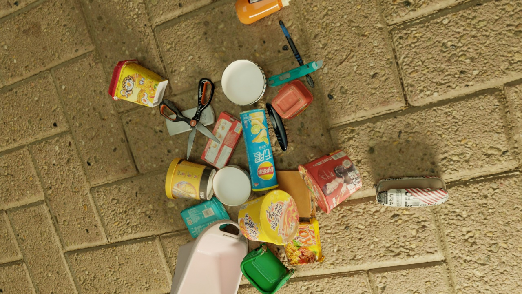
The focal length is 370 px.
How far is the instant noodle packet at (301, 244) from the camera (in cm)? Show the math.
Edge pixels: (300, 222), (307, 263)
Actual size ≈ 11.7 cm
Size in the image = sqrt((307 - 300)^2 + (263 - 222)^2) = 42 px
Depth = focal length * actual size / size in the image = 370 * 11.7 / 42 = 103.1 cm
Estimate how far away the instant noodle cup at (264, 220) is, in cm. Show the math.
Edge pixels: (238, 217), (299, 217)
Actual size ≈ 16.1 cm
Size in the image = 299 - 238 = 61 px
Depth = focal length * actual size / size in the image = 370 * 16.1 / 61 = 97.7 cm
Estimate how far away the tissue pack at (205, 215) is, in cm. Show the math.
Edge pixels: (185, 225), (223, 204)
Actual size ≈ 12.6 cm
Size in the image = sqrt((223 - 185)^2 + (225 - 204)^2) = 43 px
Depth = focal length * actual size / size in the image = 370 * 12.6 / 43 = 108.4 cm
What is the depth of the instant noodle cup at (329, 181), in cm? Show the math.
Edge pixels: (300, 164), (327, 213)
Actual size ≈ 13.7 cm
Size in the image = sqrt((327 - 300)^2 + (213 - 164)^2) = 56 px
Depth = focal length * actual size / size in the image = 370 * 13.7 / 56 = 90.5 cm
